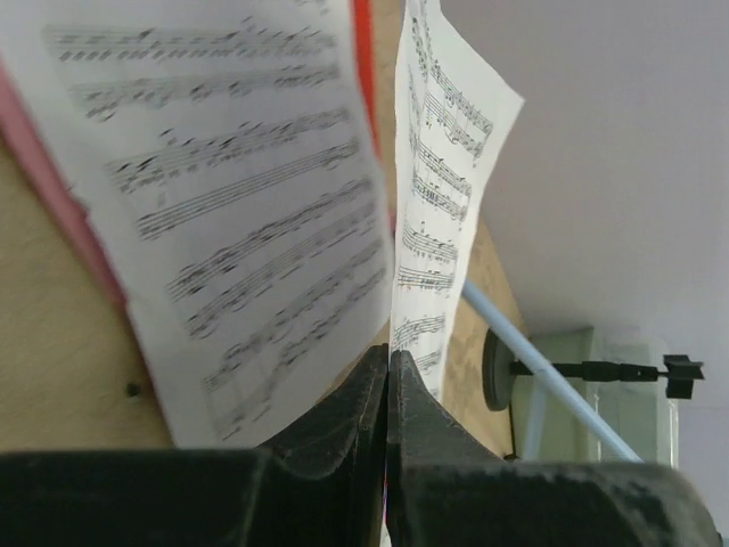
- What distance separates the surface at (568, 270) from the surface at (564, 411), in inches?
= 7.6
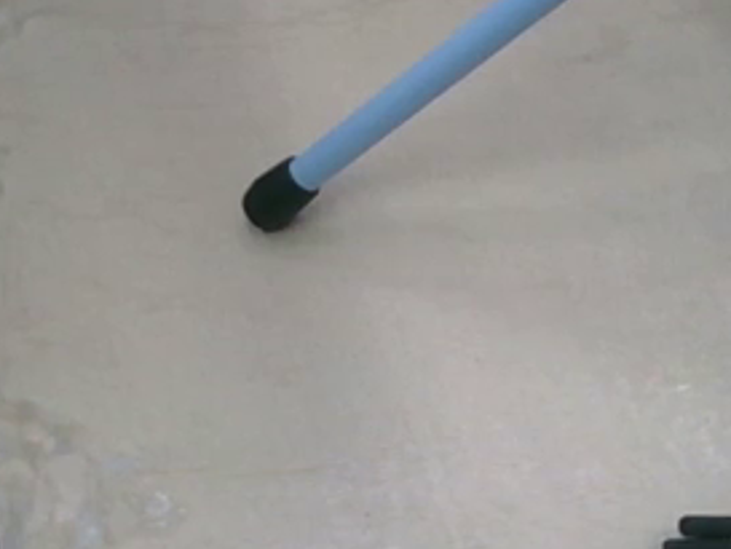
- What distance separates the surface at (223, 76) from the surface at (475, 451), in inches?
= 7.8
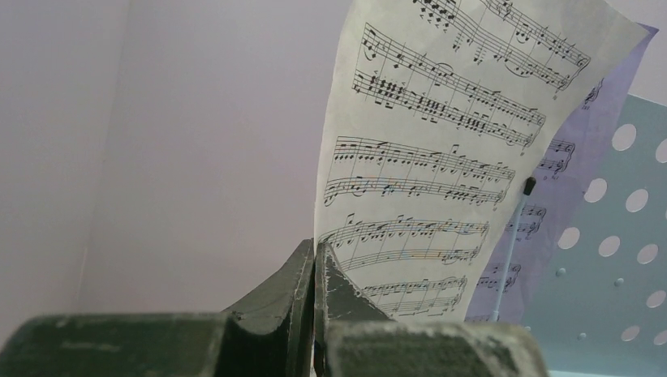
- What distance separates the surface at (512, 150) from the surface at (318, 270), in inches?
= 6.1
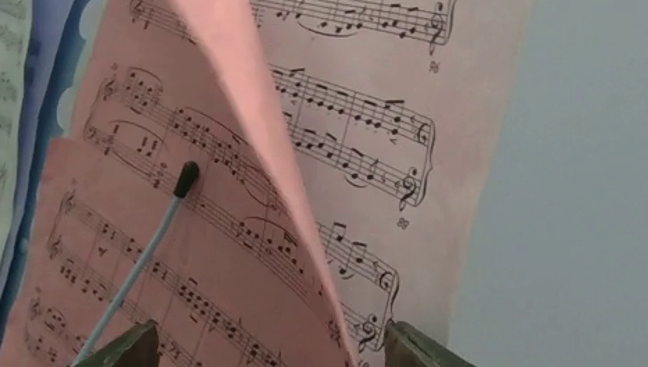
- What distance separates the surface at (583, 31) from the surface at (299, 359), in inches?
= 16.3
